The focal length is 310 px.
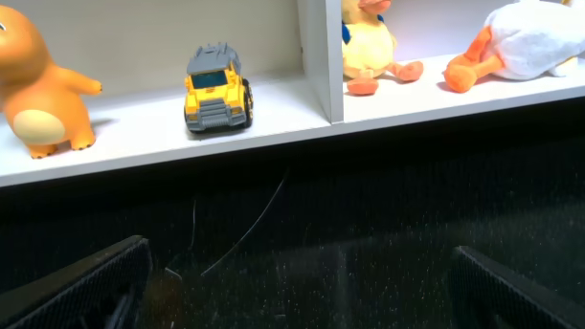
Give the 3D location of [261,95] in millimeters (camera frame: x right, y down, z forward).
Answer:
(-39, -87, 389)

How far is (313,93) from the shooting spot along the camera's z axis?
1.230ft

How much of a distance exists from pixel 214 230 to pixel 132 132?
0.468 feet

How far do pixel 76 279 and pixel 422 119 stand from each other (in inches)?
12.51

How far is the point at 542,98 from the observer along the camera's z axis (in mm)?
320

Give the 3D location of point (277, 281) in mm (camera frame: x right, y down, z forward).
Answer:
(-13, 101, 267)

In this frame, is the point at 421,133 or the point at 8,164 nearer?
the point at 8,164

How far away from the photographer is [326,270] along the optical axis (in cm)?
27.2

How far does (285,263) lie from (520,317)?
0.749ft

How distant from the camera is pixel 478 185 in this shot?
345 millimetres

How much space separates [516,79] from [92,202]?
1.721 feet

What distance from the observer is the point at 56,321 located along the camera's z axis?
0.203 ft

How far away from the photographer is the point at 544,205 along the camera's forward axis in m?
0.311

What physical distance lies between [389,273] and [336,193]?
0.115 metres

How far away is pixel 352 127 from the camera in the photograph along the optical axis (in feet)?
1.031

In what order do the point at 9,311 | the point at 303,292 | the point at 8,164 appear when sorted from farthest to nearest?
the point at 8,164 > the point at 303,292 > the point at 9,311

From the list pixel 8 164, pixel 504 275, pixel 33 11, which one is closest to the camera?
pixel 504 275

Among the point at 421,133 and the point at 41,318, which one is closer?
the point at 41,318

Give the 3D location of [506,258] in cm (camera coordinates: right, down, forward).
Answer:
(17.9, 7.9, 26.3)

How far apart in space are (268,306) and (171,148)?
0.169 meters

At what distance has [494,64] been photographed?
1.101 ft

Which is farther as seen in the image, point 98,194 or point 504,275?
point 98,194

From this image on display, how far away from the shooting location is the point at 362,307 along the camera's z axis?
0.239 metres
